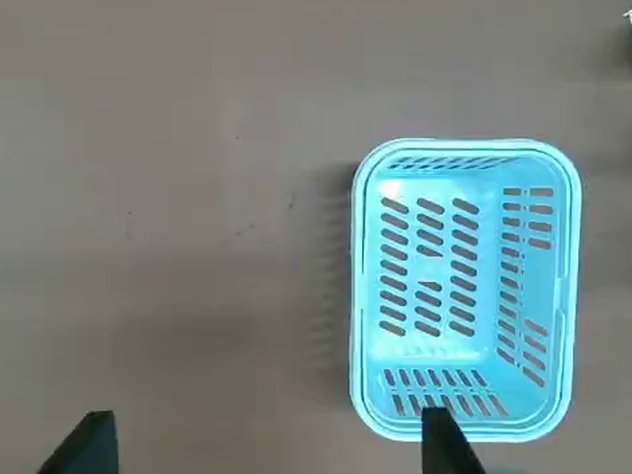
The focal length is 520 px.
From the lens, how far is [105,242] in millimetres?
614

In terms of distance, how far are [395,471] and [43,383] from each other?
0.45m

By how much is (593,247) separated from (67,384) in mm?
654

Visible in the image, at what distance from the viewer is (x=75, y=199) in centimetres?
60.9

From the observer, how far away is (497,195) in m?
0.60

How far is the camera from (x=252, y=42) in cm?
59.6

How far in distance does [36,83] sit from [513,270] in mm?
585

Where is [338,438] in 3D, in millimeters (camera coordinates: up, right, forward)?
(-246, 28, 636)

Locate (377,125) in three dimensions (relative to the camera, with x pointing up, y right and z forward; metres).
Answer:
(0.130, 0.071, 0.604)

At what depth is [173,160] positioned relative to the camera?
0.61 meters

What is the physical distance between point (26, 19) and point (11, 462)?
539mm

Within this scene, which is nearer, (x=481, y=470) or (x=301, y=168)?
(x=481, y=470)

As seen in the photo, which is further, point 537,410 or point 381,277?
point 381,277

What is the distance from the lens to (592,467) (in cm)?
64.1

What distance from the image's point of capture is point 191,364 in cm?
62.7

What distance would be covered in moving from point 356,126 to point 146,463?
483mm

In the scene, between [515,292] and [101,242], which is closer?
[515,292]

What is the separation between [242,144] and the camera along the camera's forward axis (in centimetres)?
60.5

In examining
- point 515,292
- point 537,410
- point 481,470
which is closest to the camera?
point 481,470

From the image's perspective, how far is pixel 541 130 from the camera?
0.61 metres

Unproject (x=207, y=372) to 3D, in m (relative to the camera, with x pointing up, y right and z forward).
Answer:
(-0.164, -0.132, 0.628)

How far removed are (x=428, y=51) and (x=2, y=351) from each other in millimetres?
625

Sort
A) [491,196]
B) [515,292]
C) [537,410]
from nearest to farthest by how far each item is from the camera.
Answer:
[537,410]
[515,292]
[491,196]
